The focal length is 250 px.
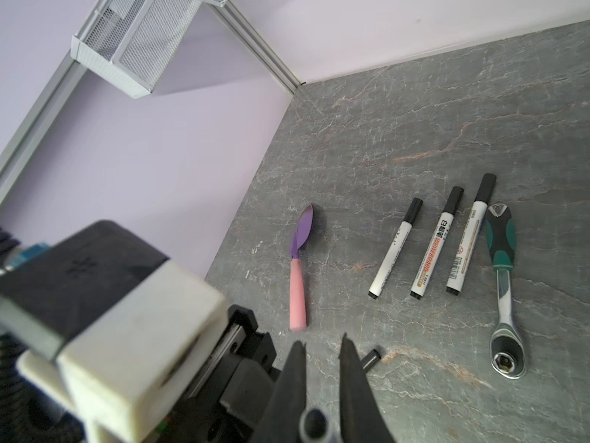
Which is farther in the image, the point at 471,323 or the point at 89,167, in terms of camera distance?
the point at 89,167

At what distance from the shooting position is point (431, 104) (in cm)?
36.6

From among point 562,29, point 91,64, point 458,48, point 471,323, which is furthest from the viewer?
point 91,64

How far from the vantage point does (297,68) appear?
0.664 m

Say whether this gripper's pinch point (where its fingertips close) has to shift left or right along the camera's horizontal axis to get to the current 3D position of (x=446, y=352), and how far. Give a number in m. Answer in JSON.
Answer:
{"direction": "right", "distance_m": 0.148}

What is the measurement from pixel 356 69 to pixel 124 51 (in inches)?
16.95

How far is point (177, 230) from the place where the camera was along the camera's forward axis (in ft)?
2.049

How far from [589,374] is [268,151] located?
0.651m

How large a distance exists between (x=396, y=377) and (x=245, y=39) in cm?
72.0

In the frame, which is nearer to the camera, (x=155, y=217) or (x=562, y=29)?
(x=562, y=29)

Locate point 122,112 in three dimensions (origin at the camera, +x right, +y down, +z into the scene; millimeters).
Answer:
(-342, -204, 528)

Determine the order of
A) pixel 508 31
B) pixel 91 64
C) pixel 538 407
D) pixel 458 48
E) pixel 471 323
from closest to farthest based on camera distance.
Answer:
1. pixel 538 407
2. pixel 471 323
3. pixel 508 31
4. pixel 458 48
5. pixel 91 64

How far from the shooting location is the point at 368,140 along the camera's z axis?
16.97 inches

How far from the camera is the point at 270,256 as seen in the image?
506mm

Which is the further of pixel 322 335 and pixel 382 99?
pixel 382 99

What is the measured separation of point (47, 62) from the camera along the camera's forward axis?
17.94 inches

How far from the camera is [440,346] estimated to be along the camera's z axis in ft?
0.827

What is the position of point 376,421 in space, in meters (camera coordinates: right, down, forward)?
(0.021, 0.046, 0.061)

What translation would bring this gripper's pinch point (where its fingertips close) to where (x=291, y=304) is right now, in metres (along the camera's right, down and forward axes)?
(-0.013, 0.072, 0.294)

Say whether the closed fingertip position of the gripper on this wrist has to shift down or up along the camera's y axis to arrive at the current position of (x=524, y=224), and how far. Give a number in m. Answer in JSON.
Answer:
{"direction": "up", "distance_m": 0.046}

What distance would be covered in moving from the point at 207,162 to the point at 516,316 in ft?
2.073

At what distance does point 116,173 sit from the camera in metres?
0.543

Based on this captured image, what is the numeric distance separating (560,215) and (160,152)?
0.673 m

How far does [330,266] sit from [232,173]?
0.400 metres

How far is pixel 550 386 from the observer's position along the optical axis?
0.188 m

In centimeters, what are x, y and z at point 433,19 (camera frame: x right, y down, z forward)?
(22.1, -29.9, 36.7)

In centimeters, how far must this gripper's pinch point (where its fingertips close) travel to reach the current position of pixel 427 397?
23.0
